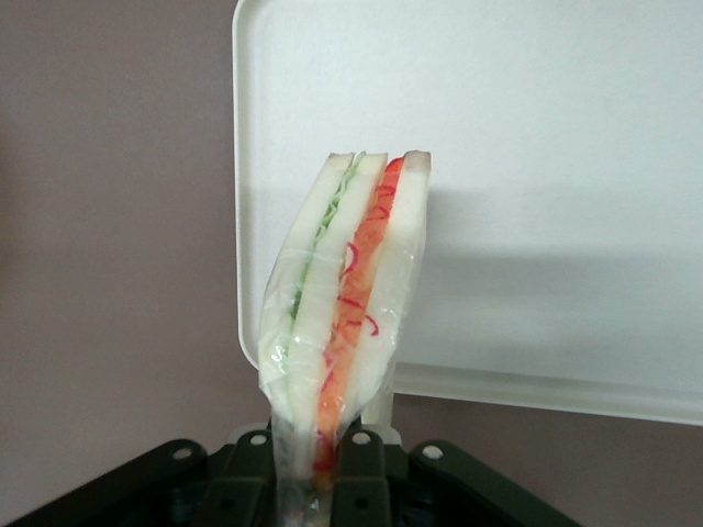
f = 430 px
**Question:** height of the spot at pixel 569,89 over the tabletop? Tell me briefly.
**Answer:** The spot at pixel 569,89 is 0.0 centimetres above the tabletop.

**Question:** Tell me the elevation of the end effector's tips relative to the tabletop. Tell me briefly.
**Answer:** The fingertips are 14.3 centimetres off the tabletop.

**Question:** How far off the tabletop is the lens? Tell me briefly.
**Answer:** The camera is 28.7 centimetres above the tabletop.

